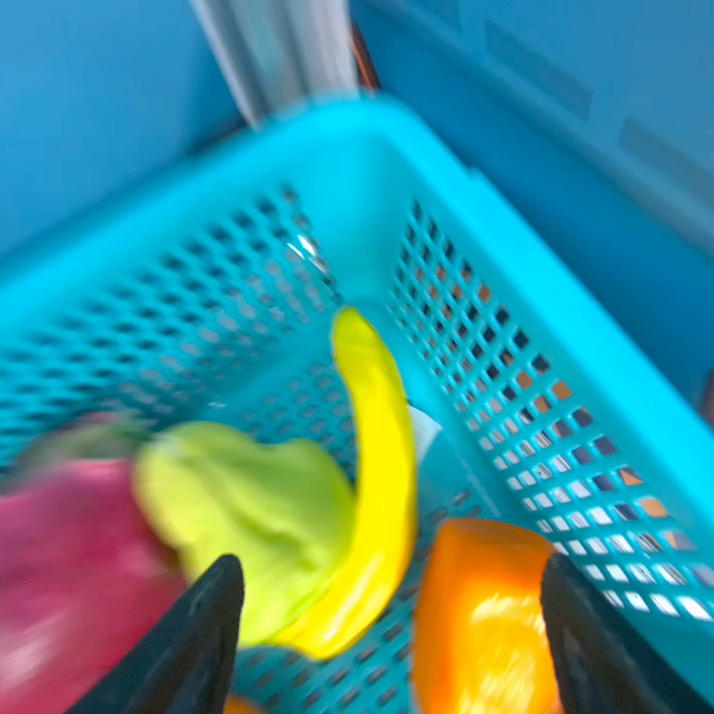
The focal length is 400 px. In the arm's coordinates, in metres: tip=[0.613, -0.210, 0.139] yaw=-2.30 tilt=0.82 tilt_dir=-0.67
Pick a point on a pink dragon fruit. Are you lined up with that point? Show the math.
Pink dragon fruit: at (57, 578)
Spot straight below the gripper: (400, 542)
Gap right in the image ≈ -0.112 m
Gap up in the image ≈ -0.006 m
Image right, in the arm's axes = (cos(yaw), sin(yaw)) = (cos(-2.30), sin(-2.30)) = (-0.666, -0.746)
Image up, in the arm's axes = (-sin(yaw), cos(yaw)) = (0.746, -0.666)
Move = gap right · image right + gap up · image up = -0.112 · (-0.666, -0.746) + (-0.006) · (0.746, -0.666) = (0.070, 0.088) m
Target = tip + move = (0.613, -0.210) + (0.070, 0.088) = (0.683, -0.122) m
Distance to move = √(0.070² + 0.088²) = 0.112 m
Lined up (within 0.02 m)? 0.112 ≥ 0.02, so no
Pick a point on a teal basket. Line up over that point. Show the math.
Teal basket: at (164, 310)
Spot straight below the gripper: (400, 542)
Gap right in the image ≈ -0.098 m
Gap up in the image ≈ 0.088 m
Image right, in the arm's axes = (cos(yaw), sin(yaw)) = (cos(-2.30), sin(-2.30)) = (-0.666, -0.746)
Image up, in the arm's axes = (-sin(yaw), cos(yaw)) = (0.746, -0.666)
Move = gap right · image right + gap up · image up = -0.098 · (-0.666, -0.746) + 0.088 · (0.746, -0.666) = (0.131, 0.015) m
Target = tip + move = (0.613, -0.210) + (0.131, 0.015) = (0.744, -0.195) m
Distance to move = √(0.131² + 0.015²) = 0.132 m
Lined up before the move (within 0.02 m)? 0.132 ≥ 0.02, so no
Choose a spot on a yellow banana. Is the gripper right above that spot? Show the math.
Yellow banana: at (339, 618)
Spot straight below the gripper: (400, 542)
Gap right in the image ≈ -0.025 m
Gap up in the image ≈ -0.026 m
Image right, in the arm's axes = (cos(yaw), sin(yaw)) = (cos(-2.30), sin(-2.30)) = (-0.666, -0.746)
Image up, in the arm's axes = (-sin(yaw), cos(yaw)) = (0.746, -0.666)
Move = gap right · image right + gap up · image up = -0.025 · (-0.666, -0.746) + (-0.026) · (0.746, -0.666) = (-0.003, 0.036) m
Target = tip + move = (0.613, -0.210) + (-0.003, 0.036) = (0.610, -0.174) m
Distance to move = √((-0.003)² + 0.036²) = 0.036 m
Lined up (within 0.02 m)? 0.036 ≥ 0.02, so no
